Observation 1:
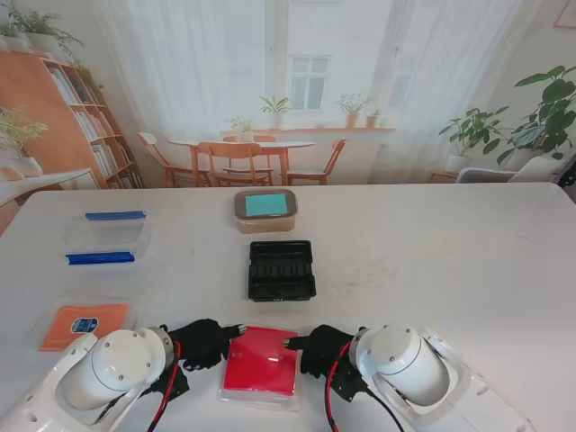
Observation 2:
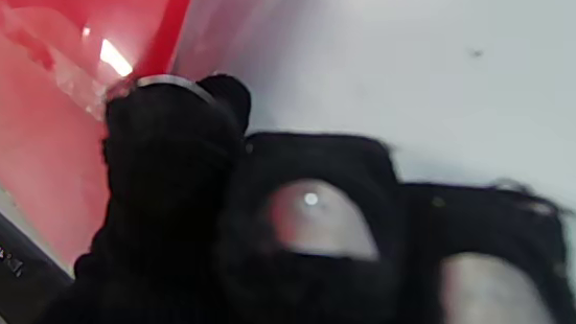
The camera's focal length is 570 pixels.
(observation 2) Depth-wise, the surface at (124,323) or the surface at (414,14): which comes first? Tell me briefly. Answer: The surface at (124,323), by the look of it.
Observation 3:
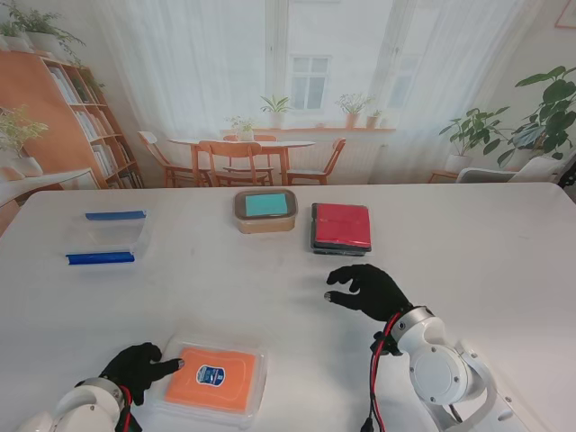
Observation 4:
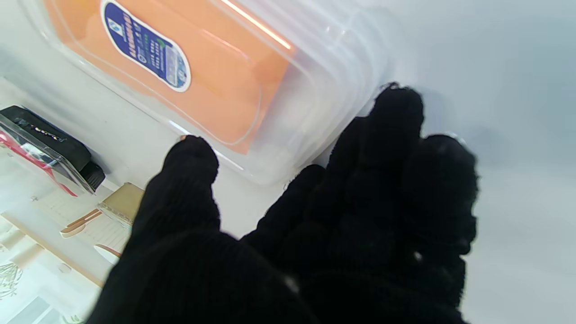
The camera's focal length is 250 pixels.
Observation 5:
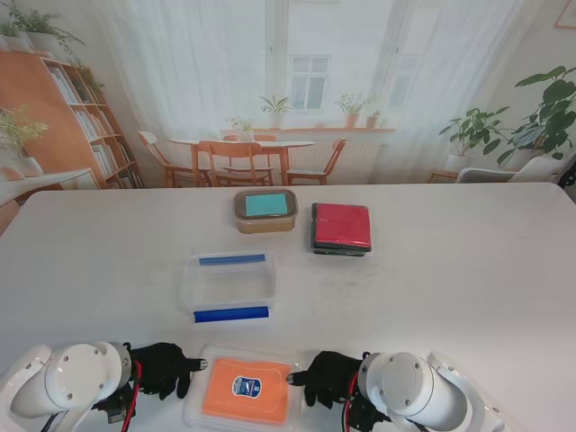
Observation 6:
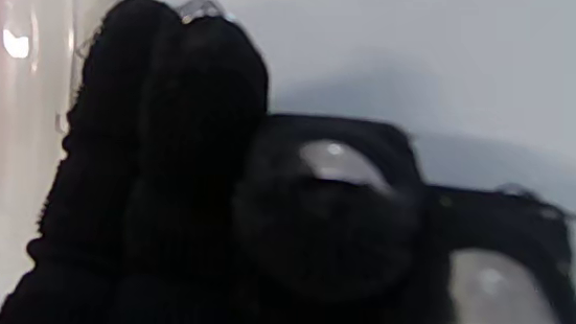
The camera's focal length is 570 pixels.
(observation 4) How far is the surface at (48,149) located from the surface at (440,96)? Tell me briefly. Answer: Roughly 488 millimetres in a straight line.
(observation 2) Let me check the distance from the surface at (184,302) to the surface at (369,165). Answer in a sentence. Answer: That's roughly 35 millimetres.
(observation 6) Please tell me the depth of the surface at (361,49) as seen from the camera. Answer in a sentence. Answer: Its depth is about 103 millimetres.
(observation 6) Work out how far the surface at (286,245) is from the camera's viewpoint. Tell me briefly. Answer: Around 69 millimetres.
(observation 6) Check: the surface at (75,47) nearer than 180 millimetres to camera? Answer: Yes.
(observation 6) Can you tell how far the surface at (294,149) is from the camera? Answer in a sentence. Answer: It's roughly 72 millimetres from the lens.
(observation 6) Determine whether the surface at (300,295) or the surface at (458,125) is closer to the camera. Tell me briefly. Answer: The surface at (300,295).
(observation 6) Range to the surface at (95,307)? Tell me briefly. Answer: Around 83 millimetres.
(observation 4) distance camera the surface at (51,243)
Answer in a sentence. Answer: Its depth is about 584 millimetres.
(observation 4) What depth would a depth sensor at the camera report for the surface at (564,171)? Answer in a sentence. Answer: That's 100 millimetres.
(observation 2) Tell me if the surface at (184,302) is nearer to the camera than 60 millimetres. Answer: No.
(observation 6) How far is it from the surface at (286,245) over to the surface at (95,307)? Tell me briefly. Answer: Approximately 34 millimetres.
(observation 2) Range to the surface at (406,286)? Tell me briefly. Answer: Roughly 88 millimetres.
